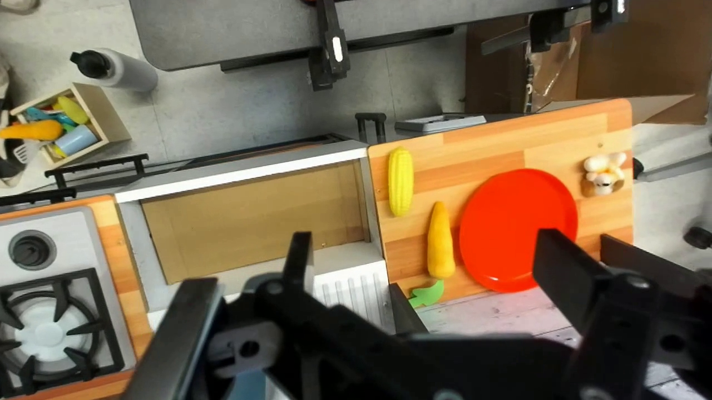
* **shallower of the surface at <250, 198> and the surface at <89, 156>:** The surface at <250, 198>
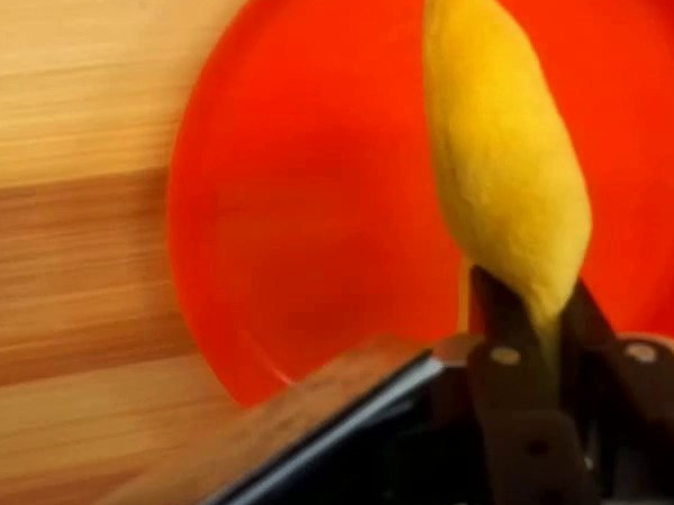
* **shallower of the surface at <358, 266> and the surface at <559, 202>:** The surface at <559, 202>
